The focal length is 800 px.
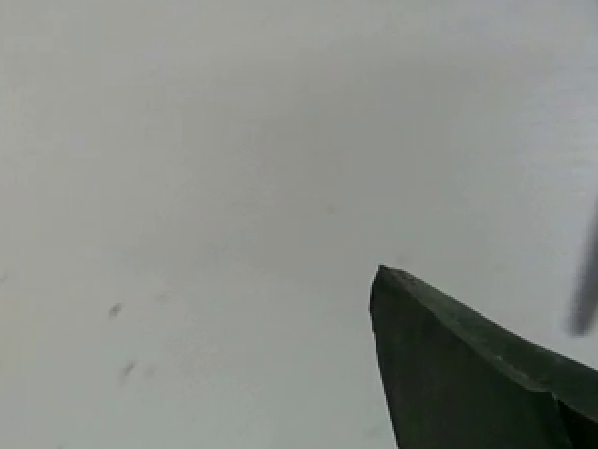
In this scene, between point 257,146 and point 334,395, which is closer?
point 334,395

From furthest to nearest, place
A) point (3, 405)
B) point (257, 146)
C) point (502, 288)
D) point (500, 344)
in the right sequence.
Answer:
point (3, 405)
point (257, 146)
point (502, 288)
point (500, 344)

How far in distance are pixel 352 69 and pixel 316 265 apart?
0.08 metres

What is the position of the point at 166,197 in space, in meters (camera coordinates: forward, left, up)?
(0.349, 0.059, 0.012)

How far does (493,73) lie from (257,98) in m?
0.10

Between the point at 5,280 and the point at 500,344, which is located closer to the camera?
the point at 500,344

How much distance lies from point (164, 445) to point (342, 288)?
0.10 meters

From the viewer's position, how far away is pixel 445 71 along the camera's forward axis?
31.3 centimetres

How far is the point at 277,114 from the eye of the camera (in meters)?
0.34

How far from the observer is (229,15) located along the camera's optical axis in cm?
35.6

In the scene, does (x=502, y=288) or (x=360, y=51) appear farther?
(x=360, y=51)

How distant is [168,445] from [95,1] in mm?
218

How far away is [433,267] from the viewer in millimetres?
299

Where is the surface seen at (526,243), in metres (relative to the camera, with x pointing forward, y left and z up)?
(0.289, -0.076, -0.006)

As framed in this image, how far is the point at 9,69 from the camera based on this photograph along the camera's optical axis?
1.323ft

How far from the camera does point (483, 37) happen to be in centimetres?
31.0

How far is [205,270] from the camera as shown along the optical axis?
1.096 ft

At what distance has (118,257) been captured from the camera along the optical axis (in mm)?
352

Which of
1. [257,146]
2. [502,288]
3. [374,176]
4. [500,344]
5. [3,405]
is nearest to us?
[500,344]

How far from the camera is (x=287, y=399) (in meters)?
0.31

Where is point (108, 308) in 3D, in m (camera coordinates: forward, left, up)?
(0.349, 0.085, -0.037)

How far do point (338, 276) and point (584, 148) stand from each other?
97 millimetres

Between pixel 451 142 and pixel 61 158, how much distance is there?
184 mm
